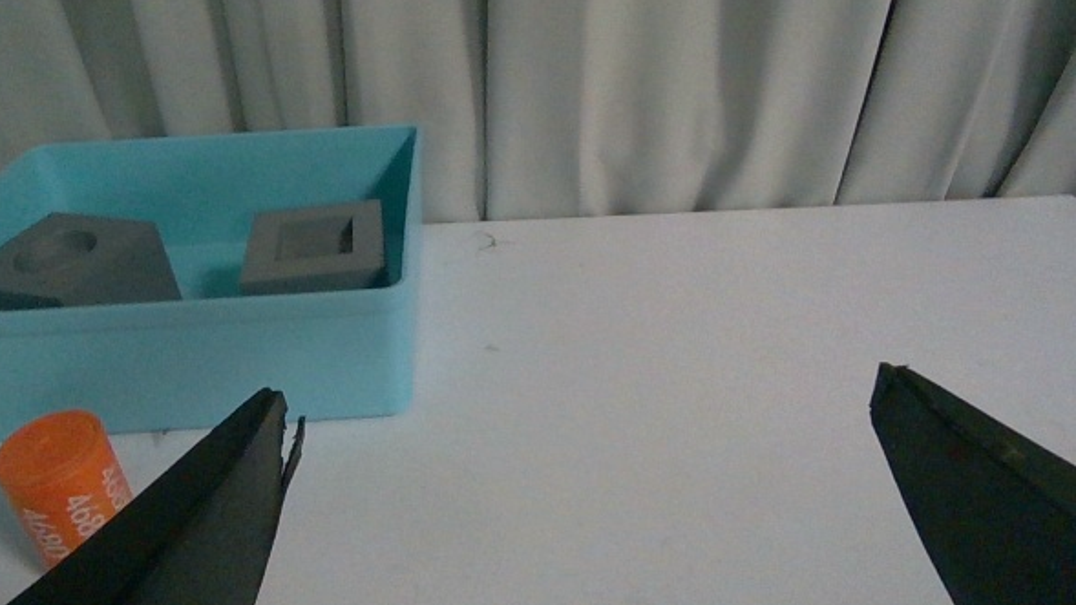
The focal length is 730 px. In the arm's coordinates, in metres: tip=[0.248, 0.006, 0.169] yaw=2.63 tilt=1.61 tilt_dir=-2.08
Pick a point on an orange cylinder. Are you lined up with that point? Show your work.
Orange cylinder: at (59, 474)
Where the gripper would land if it went straight down: below the picture
Error right in the picture ~ -0.209 m
Error up in the picture ~ 0.157 m
Picture right, in the arm's axes = (cos(yaw), sin(yaw)) = (cos(2.63), sin(2.63)) = (-0.872, 0.490)
Picture up, in the arm's axes = (-sin(yaw), cos(yaw)) = (-0.490, -0.872)
Move = error right * picture right + error up * picture up = -0.209 * (-0.872, 0.490) + 0.157 * (-0.490, -0.872) = (0.105, -0.239) m
New position = tip + move = (0.248, 0.006) + (0.105, -0.239) = (0.353, -0.233) m
Length of the move = sqrt(0.105**2 + (-0.239)**2) = 0.261 m
Lined up (within 0.02 m)? 0.261 >= 0.02, so no
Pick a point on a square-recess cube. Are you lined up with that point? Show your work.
Square-recess cube: at (331, 245)
Where the gripper would land if it went straight down: below the picture
Error right in the picture ~ -0.124 m
Error up in the picture ~ 0.352 m
Picture right, in the arm's axes = (cos(yaw), sin(yaw)) = (cos(2.63), sin(2.63)) = (-0.872, 0.490)
Picture up, in the arm's axes = (-sin(yaw), cos(yaw)) = (-0.490, -0.872)
Move = error right * picture right + error up * picture up = -0.124 * (-0.872, 0.490) + 0.352 * (-0.490, -0.872) = (-0.064, -0.368) m
New position = tip + move = (0.248, 0.006) + (-0.064, -0.368) = (0.184, -0.362) m
Length of the move = sqrt((-0.064)**2 + (-0.368)**2) = 0.374 m
Lined up (within 0.02 m)? 0.374 >= 0.02, so no
